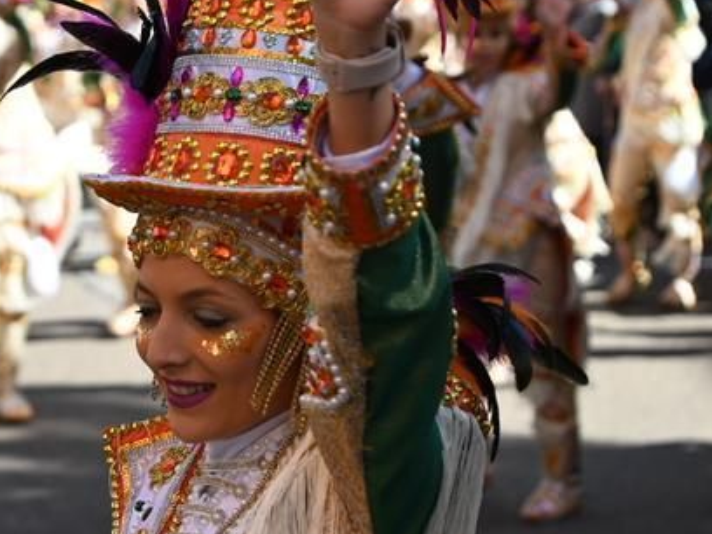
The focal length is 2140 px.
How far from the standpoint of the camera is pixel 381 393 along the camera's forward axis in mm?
2378

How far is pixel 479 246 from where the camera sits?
7515 mm

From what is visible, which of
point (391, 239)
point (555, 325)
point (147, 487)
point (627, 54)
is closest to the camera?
point (391, 239)

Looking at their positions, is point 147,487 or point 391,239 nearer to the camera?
point 391,239

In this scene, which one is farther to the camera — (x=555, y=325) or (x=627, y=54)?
(x=627, y=54)

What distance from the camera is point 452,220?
7402 mm

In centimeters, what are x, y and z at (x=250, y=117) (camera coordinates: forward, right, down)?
(254, -13, -18)

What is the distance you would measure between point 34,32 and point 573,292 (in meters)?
5.02

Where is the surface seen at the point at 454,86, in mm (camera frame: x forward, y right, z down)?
(5587, 250, -464)

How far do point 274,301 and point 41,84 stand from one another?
8.21m

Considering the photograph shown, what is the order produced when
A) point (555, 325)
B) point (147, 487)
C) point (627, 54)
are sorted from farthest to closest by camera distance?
1. point (627, 54)
2. point (555, 325)
3. point (147, 487)

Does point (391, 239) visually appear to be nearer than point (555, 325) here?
Yes

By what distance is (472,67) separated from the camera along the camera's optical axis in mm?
7542

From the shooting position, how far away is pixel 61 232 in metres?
10.3

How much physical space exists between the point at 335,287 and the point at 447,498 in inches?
18.7

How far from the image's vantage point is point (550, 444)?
25.8ft

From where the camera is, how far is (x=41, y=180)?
1011 cm

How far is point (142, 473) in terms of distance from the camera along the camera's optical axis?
287 cm

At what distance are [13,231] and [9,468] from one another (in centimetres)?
157

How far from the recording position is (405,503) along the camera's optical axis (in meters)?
2.49

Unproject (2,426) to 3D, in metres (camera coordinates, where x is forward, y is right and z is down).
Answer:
(9.61, -1.60, 0.72)

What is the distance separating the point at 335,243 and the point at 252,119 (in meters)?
0.33

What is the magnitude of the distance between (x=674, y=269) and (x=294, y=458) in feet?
34.1
